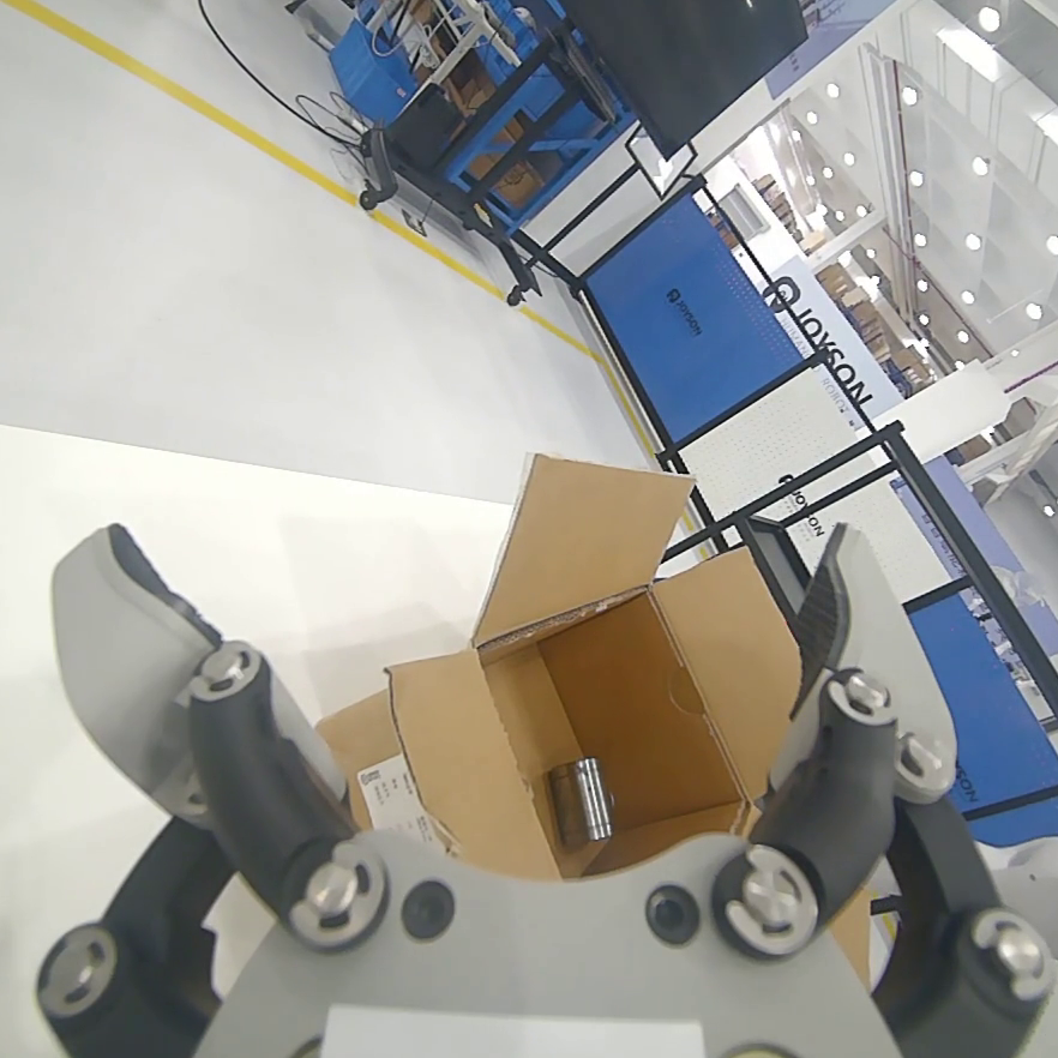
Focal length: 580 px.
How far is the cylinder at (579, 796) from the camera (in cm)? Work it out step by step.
Real size: about 7.4 cm
Edge pixels: (571, 762), (591, 842)
Apparent size = sqrt((591 - 571)^2 + (842 - 762)^2) = 82 px
Distance from the camera = focal length * real size / apparent size = 580 * 7.4 / 82 = 52.3 cm
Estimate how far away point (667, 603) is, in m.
0.594
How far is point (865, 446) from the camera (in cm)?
111.3
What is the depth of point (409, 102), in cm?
249.3
